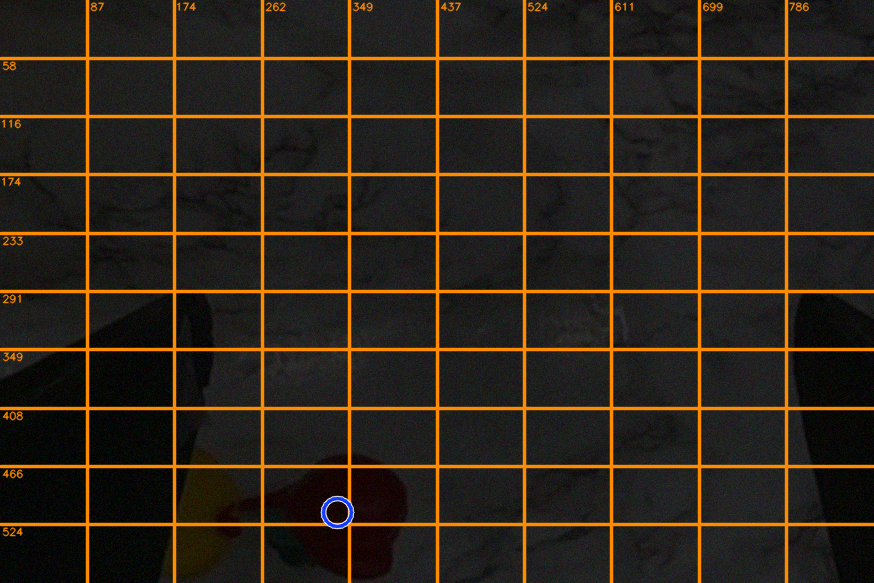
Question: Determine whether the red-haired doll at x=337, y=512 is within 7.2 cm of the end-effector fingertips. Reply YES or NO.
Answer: NO

